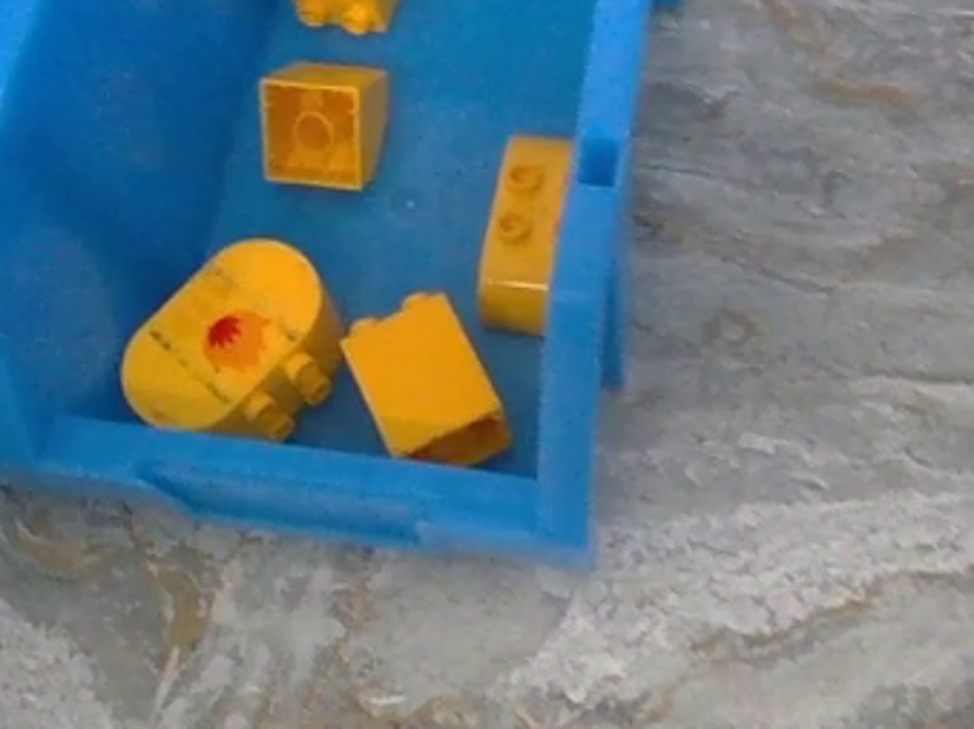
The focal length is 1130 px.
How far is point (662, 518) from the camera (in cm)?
31.5
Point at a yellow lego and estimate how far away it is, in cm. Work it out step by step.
Location: (423, 383)
Endpoints: (371, 414), (478, 364)
Size in pixels = sqrt((478 - 371)**2 + (414 - 364)**2) = 118 px
True size ~ 3.1 cm
Distance = focal length * true size / size in pixels = 1130 * 3.1 / 118 = 29.7 cm
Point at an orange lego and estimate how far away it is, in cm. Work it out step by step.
Location: (239, 351)
Endpoints: (178, 292), (298, 412)
Size in pixels = sqrt((298 - 178)**2 + (412 - 292)**2) = 170 px
True size ~ 4.8 cm
Distance = focal length * true size / size in pixels = 1130 * 4.8 / 170 = 31.9 cm
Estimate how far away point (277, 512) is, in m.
0.293
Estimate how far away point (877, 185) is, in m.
0.342
